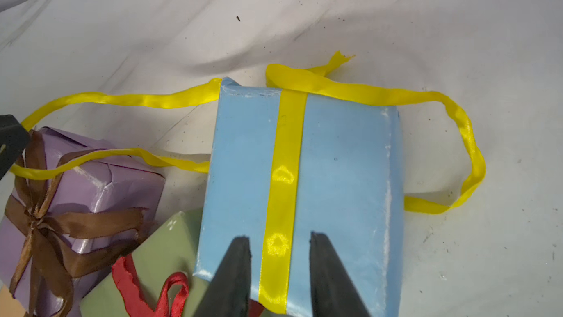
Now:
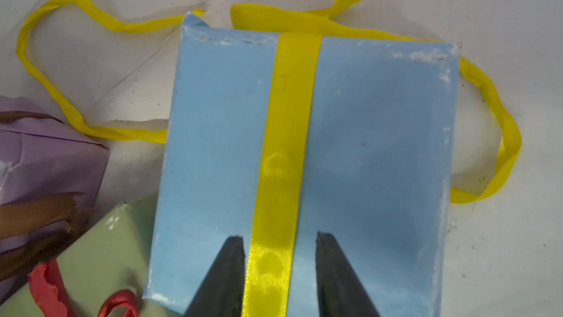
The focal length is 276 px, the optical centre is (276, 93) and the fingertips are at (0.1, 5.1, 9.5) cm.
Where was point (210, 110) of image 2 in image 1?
[237, 141]
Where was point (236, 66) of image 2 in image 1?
[254, 111]
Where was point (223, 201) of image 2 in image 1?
[247, 203]
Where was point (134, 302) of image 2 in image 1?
[186, 281]
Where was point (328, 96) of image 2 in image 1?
[313, 130]
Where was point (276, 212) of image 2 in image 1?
[281, 208]
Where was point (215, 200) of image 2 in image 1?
[241, 202]
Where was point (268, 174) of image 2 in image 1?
[276, 180]
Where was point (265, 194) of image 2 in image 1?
[274, 194]
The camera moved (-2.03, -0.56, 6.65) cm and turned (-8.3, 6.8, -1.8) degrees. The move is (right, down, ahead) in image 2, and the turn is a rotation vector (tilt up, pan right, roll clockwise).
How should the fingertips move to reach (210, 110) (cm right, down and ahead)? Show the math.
In image 1: (237, 141)
Lens distortion: small, but non-square pixels can throw off triangulation
Depth: about 13.4 cm
Right of the camera = (x - centre x) * depth / focal length = (210 - 276) * 13.4 / 276 = -3.2 cm
Down from the camera = (y - centre y) * depth / focal length = (110 - 93) * 13.4 / 276 = 0.8 cm
From the fingertips = (right, down, depth) - fingertips = (-3.2, 0.8, 13.4) - (0.1, 5.1, 9.5) = (-3.3, -4.3, 3.9) cm
Is that point where the fingertips would close? no
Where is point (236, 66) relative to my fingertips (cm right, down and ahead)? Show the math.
In image 1: (254, 111)
Lens distortion: small, but non-square pixels can throw off triangulation
Depth: about 13.1 cm
Right of the camera = (x - centre x) * depth / focal length = (236 - 276) * 13.1 / 276 = -1.9 cm
Down from the camera = (y - centre y) * depth / focal length = (66 - 93) * 13.1 / 276 = -1.3 cm
From the fingertips = (right, down, depth) - fingertips = (-1.9, -1.3, 13.1) - (0.1, 5.1, 9.5) = (-2.0, -6.4, 3.6) cm
Is that point where the fingertips would close? no
